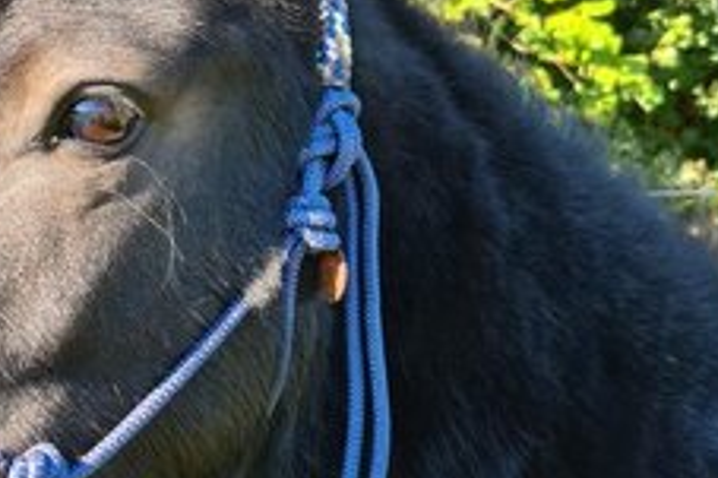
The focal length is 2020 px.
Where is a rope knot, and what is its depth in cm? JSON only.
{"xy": [324, 169], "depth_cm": 92.8}
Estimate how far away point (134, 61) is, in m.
0.891
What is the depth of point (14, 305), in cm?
87.3
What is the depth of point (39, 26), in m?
0.900
